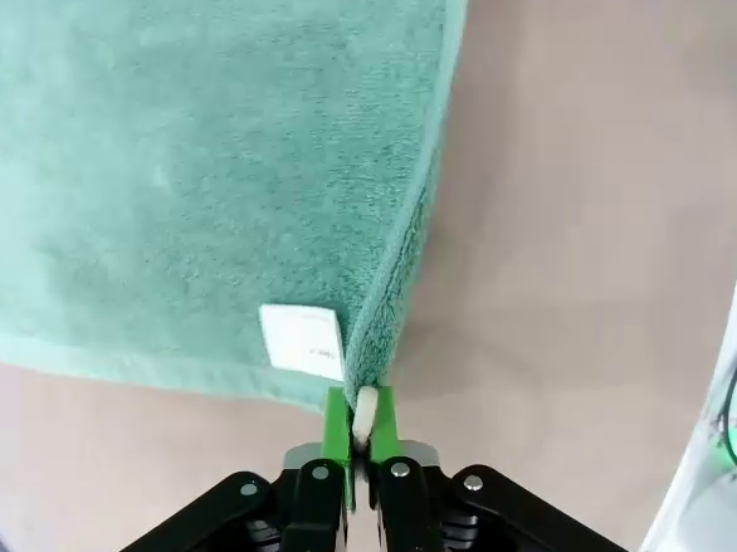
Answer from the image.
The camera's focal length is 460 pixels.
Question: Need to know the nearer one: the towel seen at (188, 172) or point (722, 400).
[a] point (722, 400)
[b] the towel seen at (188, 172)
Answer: b

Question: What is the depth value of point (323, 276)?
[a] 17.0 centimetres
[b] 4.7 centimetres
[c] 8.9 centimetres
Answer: a

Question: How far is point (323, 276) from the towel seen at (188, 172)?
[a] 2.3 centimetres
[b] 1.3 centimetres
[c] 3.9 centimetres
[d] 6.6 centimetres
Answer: d

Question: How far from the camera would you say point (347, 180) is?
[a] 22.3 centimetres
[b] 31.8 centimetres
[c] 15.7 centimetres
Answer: c

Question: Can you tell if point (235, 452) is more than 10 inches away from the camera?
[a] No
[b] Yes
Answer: a

